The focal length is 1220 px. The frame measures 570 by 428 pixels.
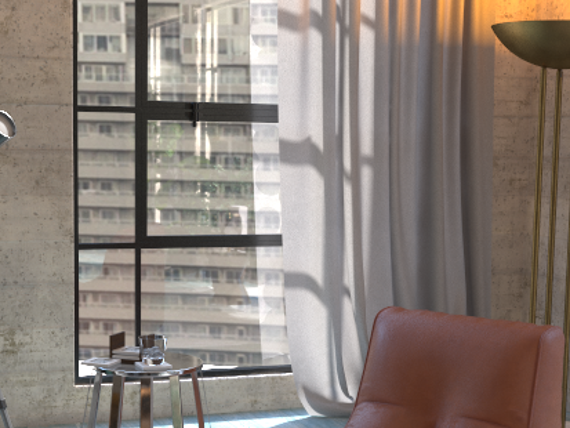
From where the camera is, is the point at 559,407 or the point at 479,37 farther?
the point at 479,37

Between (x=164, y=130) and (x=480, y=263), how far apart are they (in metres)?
1.65

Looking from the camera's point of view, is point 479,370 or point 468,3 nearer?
point 479,370

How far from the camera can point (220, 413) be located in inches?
230

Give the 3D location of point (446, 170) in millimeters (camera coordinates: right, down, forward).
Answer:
(789, -210, 5996)

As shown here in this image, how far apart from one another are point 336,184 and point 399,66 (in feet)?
2.11

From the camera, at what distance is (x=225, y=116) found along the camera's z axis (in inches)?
230

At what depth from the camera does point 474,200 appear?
5988 mm

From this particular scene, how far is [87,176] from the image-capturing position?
5.62 metres

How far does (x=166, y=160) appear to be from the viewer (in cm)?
575

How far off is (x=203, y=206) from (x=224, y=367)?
0.79m

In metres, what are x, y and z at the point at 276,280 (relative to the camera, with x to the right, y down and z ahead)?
(-0.04, 0.33, 5.99)

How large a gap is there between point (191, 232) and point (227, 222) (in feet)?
0.60

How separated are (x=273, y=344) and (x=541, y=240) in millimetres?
1479

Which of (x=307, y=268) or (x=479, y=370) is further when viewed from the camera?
(x=307, y=268)

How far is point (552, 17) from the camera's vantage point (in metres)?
6.18

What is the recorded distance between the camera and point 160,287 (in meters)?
5.78

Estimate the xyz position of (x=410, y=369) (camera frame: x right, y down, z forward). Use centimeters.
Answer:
(41, 50, 395)

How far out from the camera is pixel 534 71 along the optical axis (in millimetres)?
6323

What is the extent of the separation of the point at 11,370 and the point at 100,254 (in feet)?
2.17

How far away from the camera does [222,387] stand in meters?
5.85
